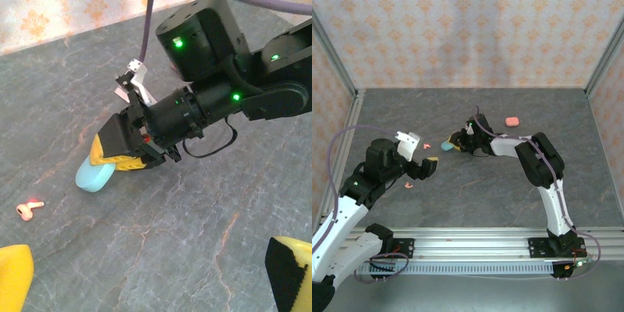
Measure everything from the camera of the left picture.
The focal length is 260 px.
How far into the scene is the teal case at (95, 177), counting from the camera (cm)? 32.9 cm.
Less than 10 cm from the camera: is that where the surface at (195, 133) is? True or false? False.
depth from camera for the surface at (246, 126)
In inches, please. 18.0 in.
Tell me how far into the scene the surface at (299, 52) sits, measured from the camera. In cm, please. 21.6 cm.
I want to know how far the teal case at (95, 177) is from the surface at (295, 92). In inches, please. 9.4 in.
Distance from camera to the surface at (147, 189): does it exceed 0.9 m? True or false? False.
